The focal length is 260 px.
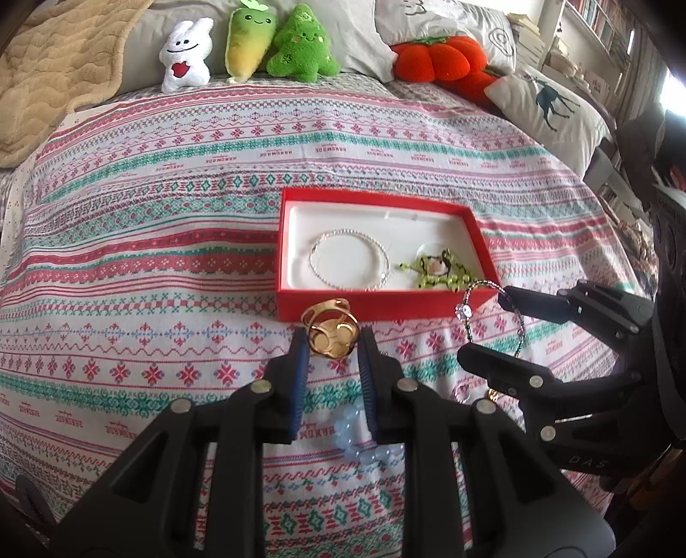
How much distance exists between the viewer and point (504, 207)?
0.34 meters

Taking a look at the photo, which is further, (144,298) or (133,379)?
(144,298)

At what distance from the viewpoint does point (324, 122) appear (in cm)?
33.5

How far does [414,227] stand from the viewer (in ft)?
0.76

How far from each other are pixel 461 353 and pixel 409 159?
312 mm

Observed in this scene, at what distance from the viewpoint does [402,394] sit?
7.4 centimetres

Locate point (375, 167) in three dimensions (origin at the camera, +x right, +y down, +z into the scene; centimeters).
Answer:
(5.9, -13.6, 32.9)

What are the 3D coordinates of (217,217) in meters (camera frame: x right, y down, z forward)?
(-0.108, -0.050, 0.231)

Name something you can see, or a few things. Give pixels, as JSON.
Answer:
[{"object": "pale blue bead strand", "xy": [356, 434]}]

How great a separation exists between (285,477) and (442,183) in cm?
38.9

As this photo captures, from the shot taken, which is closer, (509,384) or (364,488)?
(509,384)

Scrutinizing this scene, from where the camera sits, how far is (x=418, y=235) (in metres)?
0.23

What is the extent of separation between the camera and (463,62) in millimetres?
512

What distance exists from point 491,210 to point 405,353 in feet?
0.85

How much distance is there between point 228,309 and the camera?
195 millimetres

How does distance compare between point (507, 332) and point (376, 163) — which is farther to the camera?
point (376, 163)

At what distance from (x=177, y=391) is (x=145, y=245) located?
0.14m

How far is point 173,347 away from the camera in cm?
16.6
